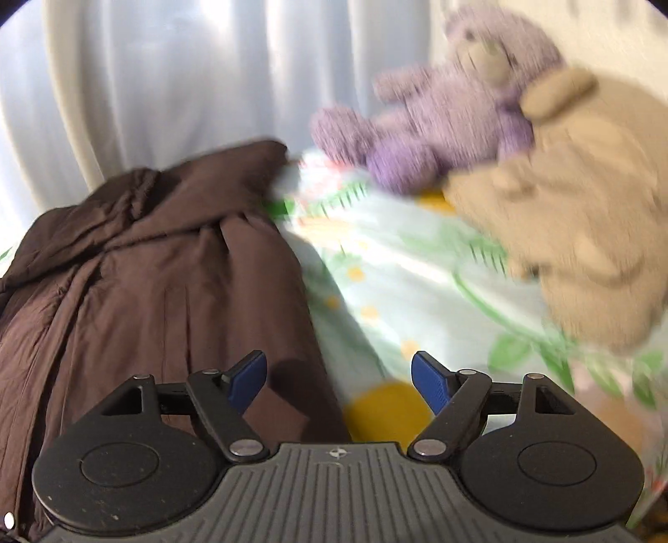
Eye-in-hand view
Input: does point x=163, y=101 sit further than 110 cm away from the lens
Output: No
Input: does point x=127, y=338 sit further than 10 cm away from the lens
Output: Yes
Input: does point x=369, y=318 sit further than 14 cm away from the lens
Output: Yes
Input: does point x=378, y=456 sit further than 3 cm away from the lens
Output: Yes
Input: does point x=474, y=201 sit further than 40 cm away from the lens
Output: No
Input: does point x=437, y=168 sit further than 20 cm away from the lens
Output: Yes
